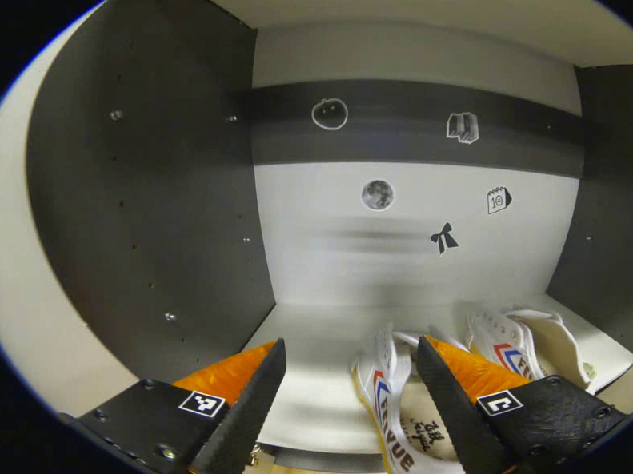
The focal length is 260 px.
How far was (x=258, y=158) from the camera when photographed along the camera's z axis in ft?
0.958

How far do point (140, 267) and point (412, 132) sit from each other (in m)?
0.293

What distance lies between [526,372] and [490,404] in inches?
4.74

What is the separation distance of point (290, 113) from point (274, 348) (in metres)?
0.265

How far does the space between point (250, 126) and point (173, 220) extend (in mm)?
171

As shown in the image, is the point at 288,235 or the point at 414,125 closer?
the point at 414,125

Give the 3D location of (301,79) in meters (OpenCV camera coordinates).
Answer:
(-0.026, -0.204, 0.242)

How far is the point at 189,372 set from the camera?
6.47 inches

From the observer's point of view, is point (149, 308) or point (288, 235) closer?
point (149, 308)

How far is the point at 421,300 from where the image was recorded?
0.346 metres

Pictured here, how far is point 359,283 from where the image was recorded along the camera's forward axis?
34.7cm

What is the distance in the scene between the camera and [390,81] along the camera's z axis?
0.229m

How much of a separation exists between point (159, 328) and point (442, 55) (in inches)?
15.99

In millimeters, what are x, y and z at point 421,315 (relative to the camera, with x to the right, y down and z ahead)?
(142, 126, 319)

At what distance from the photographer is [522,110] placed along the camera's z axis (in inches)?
8.10

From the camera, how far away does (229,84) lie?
0.214 meters

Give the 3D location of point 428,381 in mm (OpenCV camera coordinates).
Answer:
(56, 90, 107)

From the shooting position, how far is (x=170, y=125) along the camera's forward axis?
0.498ft

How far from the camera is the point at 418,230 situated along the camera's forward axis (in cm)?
30.1

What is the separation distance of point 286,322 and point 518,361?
0.924 ft

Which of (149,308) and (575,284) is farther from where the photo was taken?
(575,284)
